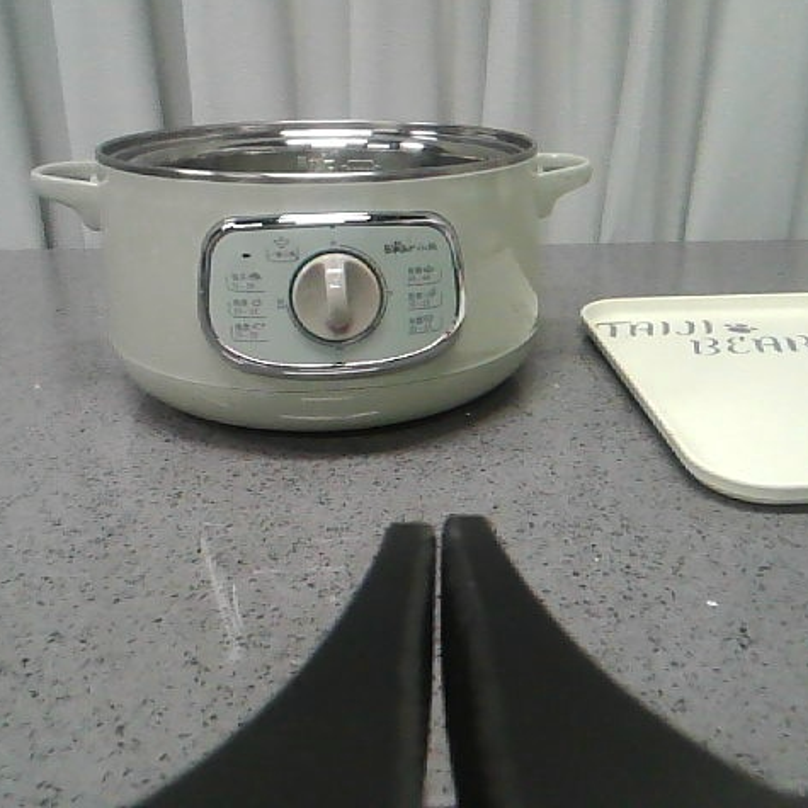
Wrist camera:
[request] you're the gripper. is the pot less than 200 millimetres from your fingertips?
[reply] No.
